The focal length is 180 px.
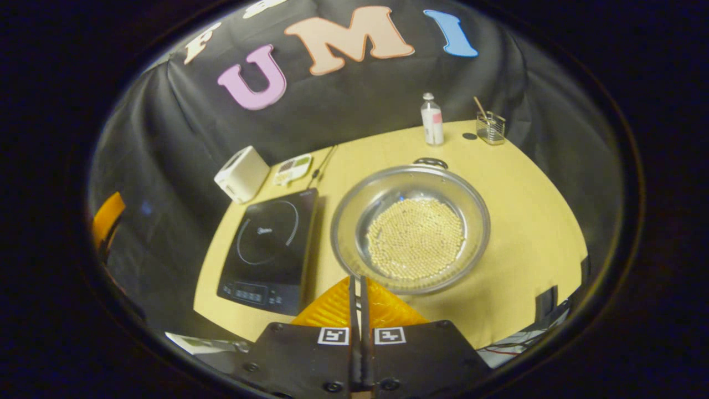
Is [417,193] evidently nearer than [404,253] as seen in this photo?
No

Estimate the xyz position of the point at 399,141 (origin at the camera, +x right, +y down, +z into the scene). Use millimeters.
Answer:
(158, -254, 592)

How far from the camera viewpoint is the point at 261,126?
609 millimetres

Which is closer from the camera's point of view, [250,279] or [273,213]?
[250,279]

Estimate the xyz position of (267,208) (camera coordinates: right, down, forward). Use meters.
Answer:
(-0.248, 0.015, 0.458)

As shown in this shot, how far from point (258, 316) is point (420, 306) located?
1.190 ft

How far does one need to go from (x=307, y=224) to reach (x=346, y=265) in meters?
0.153

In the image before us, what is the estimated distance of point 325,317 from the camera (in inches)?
3.21

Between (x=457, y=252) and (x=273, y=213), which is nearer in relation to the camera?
(x=457, y=252)

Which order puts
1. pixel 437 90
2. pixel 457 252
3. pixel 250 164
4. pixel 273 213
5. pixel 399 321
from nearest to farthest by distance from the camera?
1. pixel 399 321
2. pixel 457 252
3. pixel 273 213
4. pixel 437 90
5. pixel 250 164

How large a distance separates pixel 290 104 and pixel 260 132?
202mm

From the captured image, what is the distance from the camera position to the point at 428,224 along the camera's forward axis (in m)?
0.333

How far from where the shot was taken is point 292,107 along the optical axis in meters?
0.559

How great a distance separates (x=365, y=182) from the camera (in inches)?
15.36

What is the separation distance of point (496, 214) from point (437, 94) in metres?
0.546

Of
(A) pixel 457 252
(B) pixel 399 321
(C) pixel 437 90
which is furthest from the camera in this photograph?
(C) pixel 437 90

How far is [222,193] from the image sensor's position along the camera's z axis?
2.117ft

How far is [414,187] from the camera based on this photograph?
1.290 feet

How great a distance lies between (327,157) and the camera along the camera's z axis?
0.662 m

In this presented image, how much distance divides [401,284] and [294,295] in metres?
0.191

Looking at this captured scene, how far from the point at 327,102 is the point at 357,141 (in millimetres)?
219

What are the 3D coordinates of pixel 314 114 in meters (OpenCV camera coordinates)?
(-0.158, -0.389, 0.591)

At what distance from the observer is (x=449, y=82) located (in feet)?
1.489
